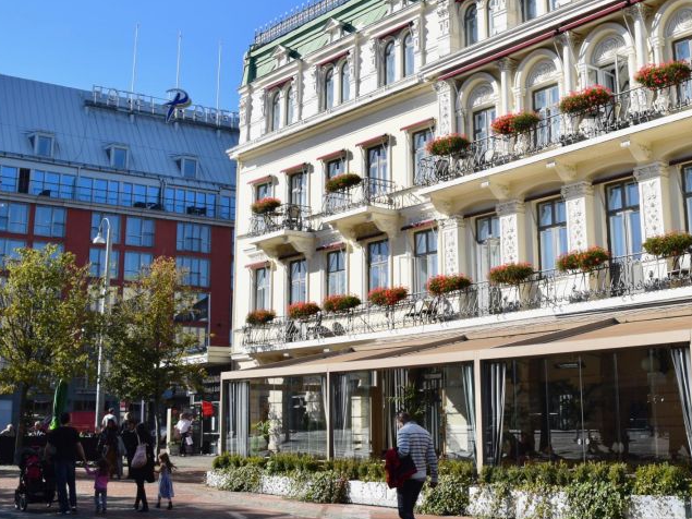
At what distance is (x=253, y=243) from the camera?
30973mm

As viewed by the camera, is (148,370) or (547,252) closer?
(547,252)

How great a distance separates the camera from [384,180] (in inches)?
1073

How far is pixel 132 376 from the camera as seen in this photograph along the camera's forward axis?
32155 millimetres

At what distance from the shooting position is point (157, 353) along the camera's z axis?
1268 inches

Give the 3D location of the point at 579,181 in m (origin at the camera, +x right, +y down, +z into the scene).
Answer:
(5.43, -1.81, 21.39)

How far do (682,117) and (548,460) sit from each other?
778 centimetres

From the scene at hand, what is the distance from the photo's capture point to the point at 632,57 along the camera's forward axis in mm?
20677

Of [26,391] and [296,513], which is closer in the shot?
[296,513]

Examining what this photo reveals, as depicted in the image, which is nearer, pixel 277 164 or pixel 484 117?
pixel 484 117

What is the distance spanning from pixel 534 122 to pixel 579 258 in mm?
3702

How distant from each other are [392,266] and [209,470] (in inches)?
293

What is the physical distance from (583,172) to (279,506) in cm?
1003

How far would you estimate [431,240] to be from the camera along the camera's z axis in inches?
1010

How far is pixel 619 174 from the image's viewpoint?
815 inches

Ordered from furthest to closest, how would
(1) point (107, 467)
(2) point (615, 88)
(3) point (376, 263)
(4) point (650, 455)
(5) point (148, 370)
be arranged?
(5) point (148, 370) → (3) point (376, 263) → (2) point (615, 88) → (1) point (107, 467) → (4) point (650, 455)

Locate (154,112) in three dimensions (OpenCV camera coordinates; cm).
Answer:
(-1437, -1107, 7176)

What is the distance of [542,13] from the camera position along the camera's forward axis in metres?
23.0

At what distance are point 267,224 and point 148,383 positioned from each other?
22.4 feet

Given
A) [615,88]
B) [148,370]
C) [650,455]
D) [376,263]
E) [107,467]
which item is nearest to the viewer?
[650,455]

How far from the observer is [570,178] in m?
21.5

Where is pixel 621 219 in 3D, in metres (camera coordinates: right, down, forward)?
(6.26, -0.90, 20.77)

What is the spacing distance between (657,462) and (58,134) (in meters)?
58.6
